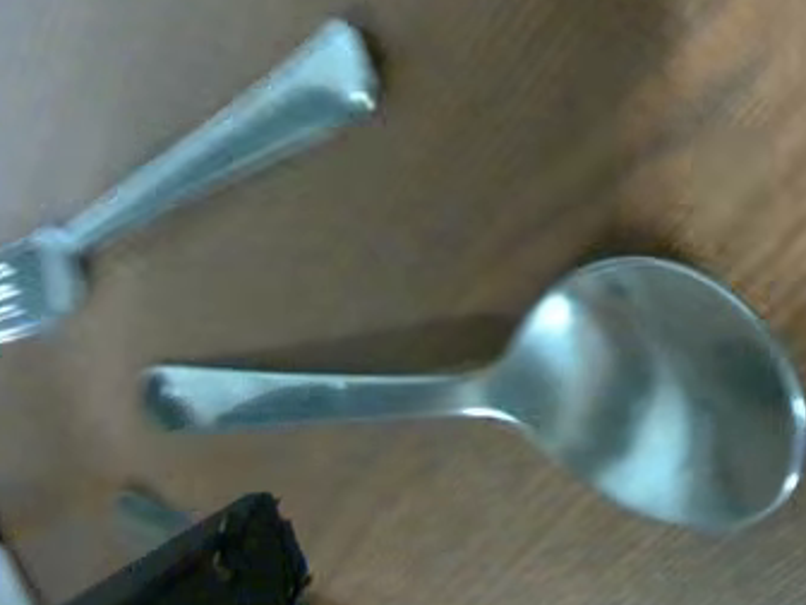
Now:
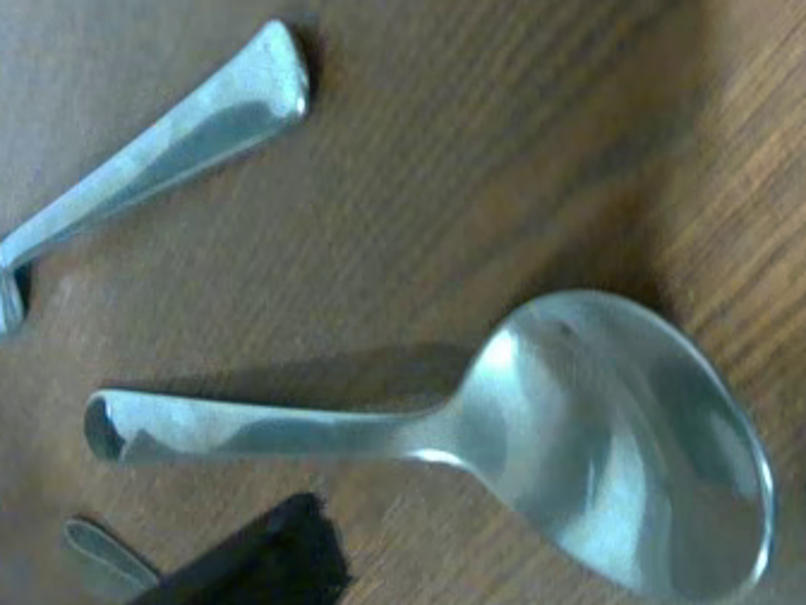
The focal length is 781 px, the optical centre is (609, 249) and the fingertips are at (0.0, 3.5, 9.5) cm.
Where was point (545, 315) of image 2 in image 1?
[596, 279]
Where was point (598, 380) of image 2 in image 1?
[645, 335]
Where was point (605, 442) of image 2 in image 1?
[649, 392]
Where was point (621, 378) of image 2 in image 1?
[667, 332]
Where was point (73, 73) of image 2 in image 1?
[140, 68]
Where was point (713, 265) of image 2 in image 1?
[745, 235]
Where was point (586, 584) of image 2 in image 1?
[623, 528]
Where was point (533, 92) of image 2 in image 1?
[586, 87]
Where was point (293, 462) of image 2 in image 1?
[347, 426]
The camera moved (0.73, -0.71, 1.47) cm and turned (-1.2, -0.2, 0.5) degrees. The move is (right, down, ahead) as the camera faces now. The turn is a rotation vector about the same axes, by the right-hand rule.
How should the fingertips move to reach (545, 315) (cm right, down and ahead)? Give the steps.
Same point in image 1: (596, 279)
Lens distortion: small
Without the rotation = (596, 279) rotated by (1.2, 0.2, -0.5) degrees = (599, 263)
Parallax in x = 599 − 545 = 54 px
Pixels from centre = 599 − 609 = -10 px
Depth = (focal length × move right − pixels from centre × move ahead) ÷ parallax = (781 × 0.73 − (-10) × 1.47) ÷ 54 = (570.13 − (-14.7)) ÷ 54 = 584.83 ÷ 54 = 10.8 cm
Right of the camera = (x − centre x) × depth ÷ focal length = (545 − 609) × 10.8 ÷ 781 = -0.9 cm
Down from the camera = (y − centre y) × depth ÷ focal length = (315 − 249) × 10.8 ÷ 781 = 0.9 cm
Offset = (right, down, depth) − fingertips = (-0.9, 0.9, 10.8) − (0.0, 3.5, 9.5) = (-0.9, -2.6, 1.3) cm
If I closed now, would that point be between the fingertips? no
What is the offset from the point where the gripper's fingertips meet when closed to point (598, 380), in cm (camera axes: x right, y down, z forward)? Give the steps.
Same point in image 1: (645, 335)
Lens distortion: small
Without the rotation = (645, 335) rotated by (1.2, 0.2, -0.5) degrees = (648, 318)
Parallax in y = 318 − 380 = -62 px
Pixels from centre = 318 − 249 = 69 px
Depth = (focal length × move down − pixels from centre × move ahead) ÷ parallax = (781 × (-0.71) − 69 × 1.47) ÷ (-62) = (-554.51 − 101.43) ÷ (-62) = -655.94 ÷ (-62) = 10.6 cm
Right of the camera = (x − centre x) × depth ÷ focal length = (598 − 609) × 10.6 ÷ 781 = -0.1 cm
Down from the camera = (y − centre y) × depth ÷ focal length = (380 − 249) × 10.6 ÷ 781 = 1.8 cm
Offset = (right, down, depth) − fingertips = (-0.1, 1.8, 10.6) − (0.0, 3.5, 9.5) = (-0.1, -1.7, 1.1) cm
If I closed now, would that point be between the fingertips? no
